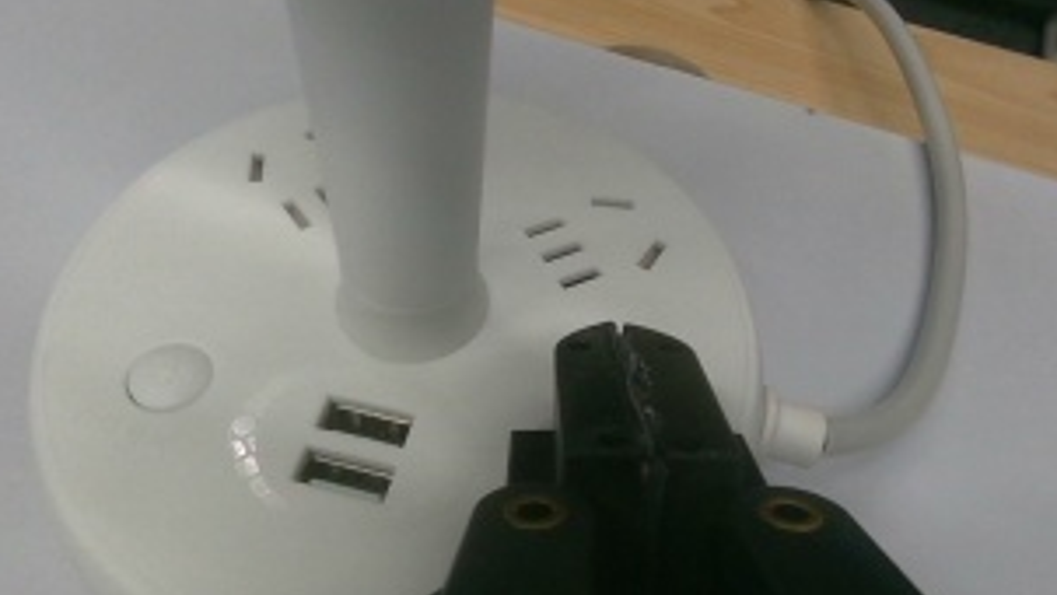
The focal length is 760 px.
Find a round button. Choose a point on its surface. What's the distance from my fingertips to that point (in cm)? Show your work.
Where the fingertips would meet: pixel (601, 400), depth: about 11.2 cm
Round button: pixel (169, 372), depth: about 11.5 cm
Forward = object depth - fingertip depth = 11.5 - 11.2 = 0.3 cm
Right of the fingertips: about -6.5 cm
Down from the fingertips: about -0.4 cm
Straight-line distance = sqrt(forward^2 + right^2 + down^2) = sqrt(0.3^2 + (-6.5)^2 + (-0.4)^2) = 6.5 cm
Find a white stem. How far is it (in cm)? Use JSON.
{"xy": [397, 131], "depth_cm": 8.8}
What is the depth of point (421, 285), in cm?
11.1
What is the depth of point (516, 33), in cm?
22.7
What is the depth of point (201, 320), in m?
0.121
